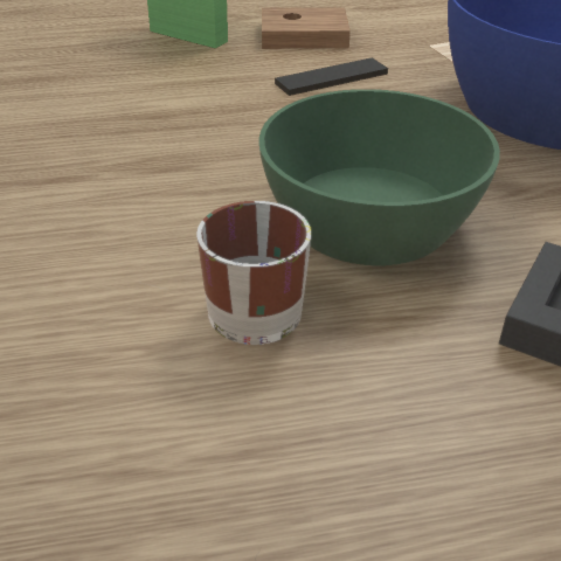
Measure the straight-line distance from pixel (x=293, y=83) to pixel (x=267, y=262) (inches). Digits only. 10.1
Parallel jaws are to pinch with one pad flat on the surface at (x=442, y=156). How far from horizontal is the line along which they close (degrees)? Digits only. 22
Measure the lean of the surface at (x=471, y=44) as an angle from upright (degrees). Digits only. 9
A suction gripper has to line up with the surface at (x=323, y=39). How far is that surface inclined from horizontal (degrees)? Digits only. 90
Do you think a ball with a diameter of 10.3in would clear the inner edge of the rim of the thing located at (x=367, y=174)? no
